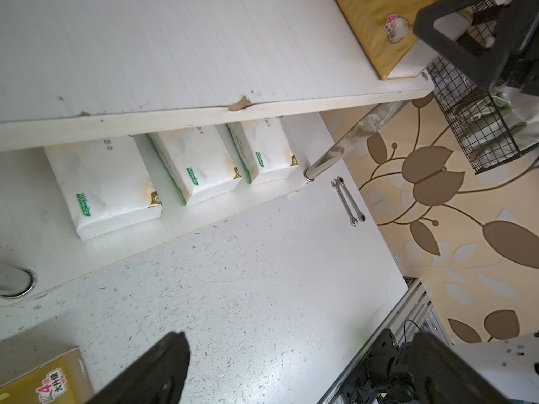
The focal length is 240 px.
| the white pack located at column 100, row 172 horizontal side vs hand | Left. |
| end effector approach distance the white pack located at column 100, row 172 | 21 centimetres. |
